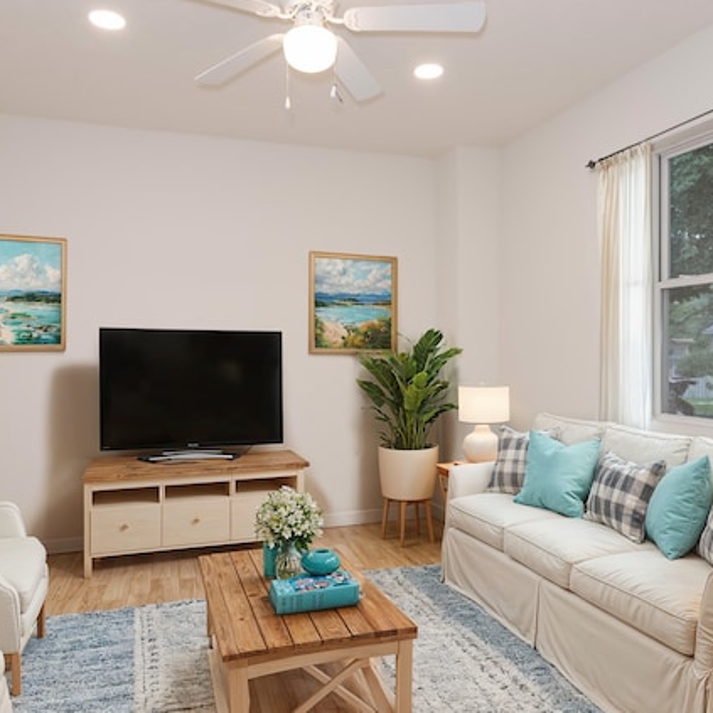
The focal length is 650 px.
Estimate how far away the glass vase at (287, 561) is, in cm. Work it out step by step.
Edges: (289, 545), (289, 578)
Real size ≈ 12.7 cm
Size in the image = 578 - 545 = 33 px
Distance = focal length · real size / size in the image = 650 · 12.7 / 33 = 250.2 cm
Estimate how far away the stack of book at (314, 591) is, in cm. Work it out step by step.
Edges: (269, 598), (360, 585)
Real size ≈ 32.4 cm
Size in the image = √((360 - 269)² + (598 - 585)²) = 92 px
Distance = focal length · real size / size in the image = 650 · 32.4 / 92 = 228.9 cm
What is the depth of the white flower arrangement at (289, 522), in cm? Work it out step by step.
Edges: (254, 518), (323, 518)
Real size ≈ 26.5 cm
Size in the image = 323 - 254 = 69 px
Distance = focal length · real size / size in the image = 650 · 26.5 / 69 = 249.6 cm
